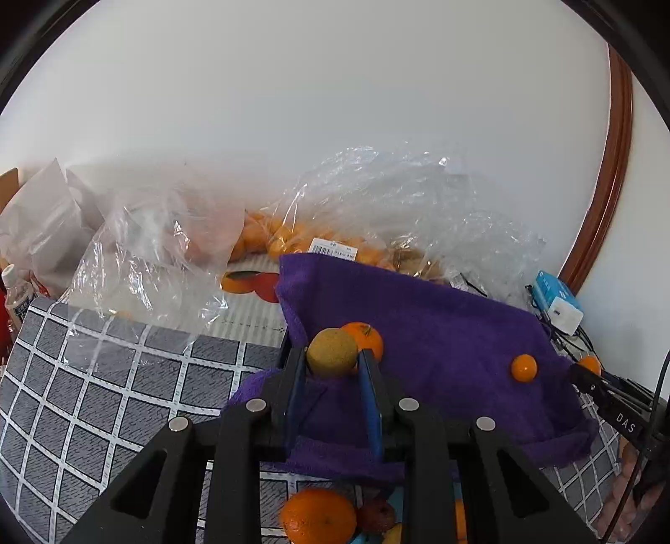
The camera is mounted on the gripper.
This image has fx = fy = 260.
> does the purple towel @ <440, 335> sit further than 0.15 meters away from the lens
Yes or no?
Yes.
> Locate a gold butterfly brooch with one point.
No gold butterfly brooch in view, so I can't say.
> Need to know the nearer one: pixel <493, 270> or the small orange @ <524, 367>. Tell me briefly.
The closer one is the small orange @ <524, 367>.
